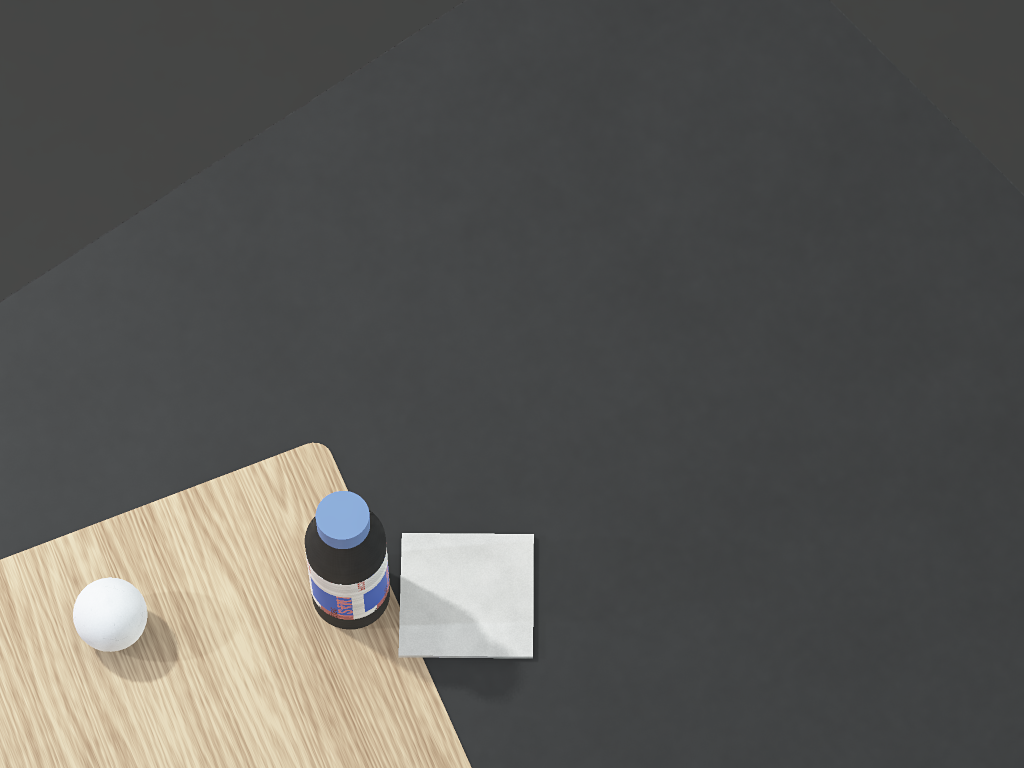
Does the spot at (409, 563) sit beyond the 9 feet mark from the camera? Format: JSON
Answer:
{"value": false}
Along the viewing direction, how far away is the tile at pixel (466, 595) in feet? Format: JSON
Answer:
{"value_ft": 6.0}
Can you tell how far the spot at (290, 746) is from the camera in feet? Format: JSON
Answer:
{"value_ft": 5.8}
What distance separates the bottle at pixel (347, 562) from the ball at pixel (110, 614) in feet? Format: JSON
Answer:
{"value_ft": 0.5}
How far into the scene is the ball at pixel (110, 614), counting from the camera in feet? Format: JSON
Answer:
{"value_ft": 5.8}
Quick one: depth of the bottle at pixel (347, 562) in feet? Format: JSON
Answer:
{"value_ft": 5.7}
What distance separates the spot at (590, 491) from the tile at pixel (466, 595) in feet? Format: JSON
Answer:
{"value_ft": 0.3}
